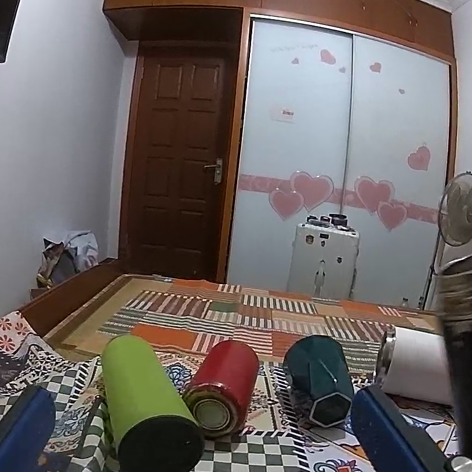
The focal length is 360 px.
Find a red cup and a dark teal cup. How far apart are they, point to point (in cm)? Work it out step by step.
Red cup: pixel (223, 386), depth ≈ 29.4 cm
Dark teal cup: pixel (319, 386), depth ≈ 32.1 cm
Difference in the image plane ≈ 9.5 cm
Depth difference = 32.1 - 29.4 = 2.7 cm
Straight-line distance = √(difference in the image plane² + depth difference²) = √(9.5² + 2.7²) = 9.9 cm
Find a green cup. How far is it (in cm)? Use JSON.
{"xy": [144, 411], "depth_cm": 23.7}
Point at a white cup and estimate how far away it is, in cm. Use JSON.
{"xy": [414, 369], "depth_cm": 34.9}
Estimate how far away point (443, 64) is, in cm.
173.4
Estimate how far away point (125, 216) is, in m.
2.952
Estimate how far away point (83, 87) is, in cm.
201.8
